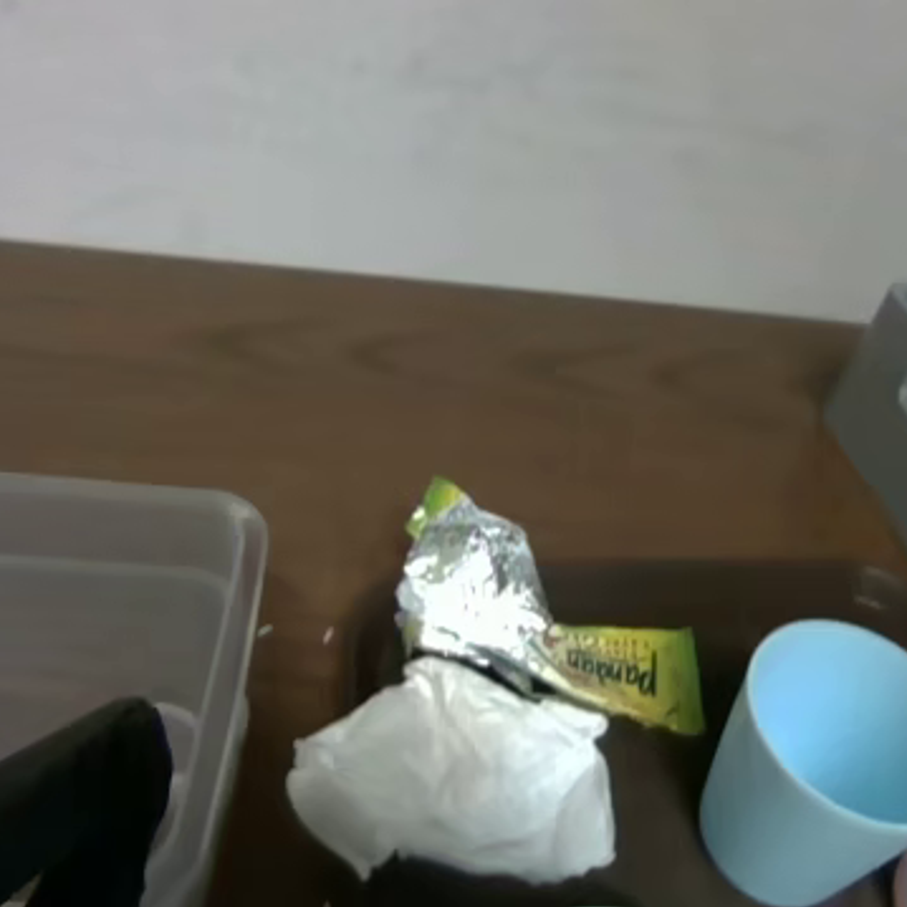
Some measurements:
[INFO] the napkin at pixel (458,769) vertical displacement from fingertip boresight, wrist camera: Down by 156 mm
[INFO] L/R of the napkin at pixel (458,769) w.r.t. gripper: Left
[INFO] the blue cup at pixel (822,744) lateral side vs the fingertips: Right
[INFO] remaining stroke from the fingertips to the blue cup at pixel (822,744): 160 mm
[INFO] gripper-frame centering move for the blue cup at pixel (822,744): Right by 99 mm and down by 163 mm
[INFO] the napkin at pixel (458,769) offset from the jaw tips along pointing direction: 141 mm
